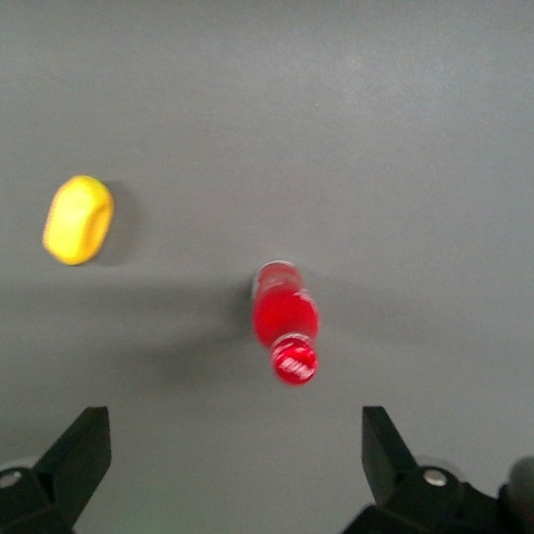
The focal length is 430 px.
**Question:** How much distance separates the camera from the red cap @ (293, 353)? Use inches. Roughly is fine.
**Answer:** 10 in.

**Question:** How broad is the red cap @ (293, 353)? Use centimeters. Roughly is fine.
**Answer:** 3 cm.

